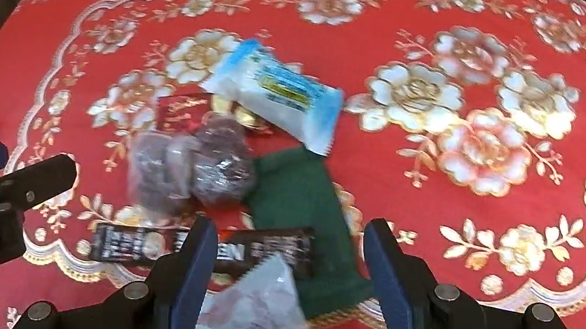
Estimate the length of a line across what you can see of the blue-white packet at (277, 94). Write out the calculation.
Actual size ~ 3.2 cm
Edges: (264, 118), (292, 70)
Apparent size = sqrt((292 - 264)**2 + (118 - 70)**2) = 56 px
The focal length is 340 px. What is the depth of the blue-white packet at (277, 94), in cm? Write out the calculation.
Distance = focal length * actual size / apparent size = 340 * 3.2 / 56 = 19.4 cm
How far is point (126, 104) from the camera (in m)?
0.239
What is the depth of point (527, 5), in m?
0.226
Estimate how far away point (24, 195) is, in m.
0.112
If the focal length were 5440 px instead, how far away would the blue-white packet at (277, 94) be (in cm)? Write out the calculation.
Distance = focal length * actual size / apparent size = 5440 * 3.2 / 56 = 310.9 cm
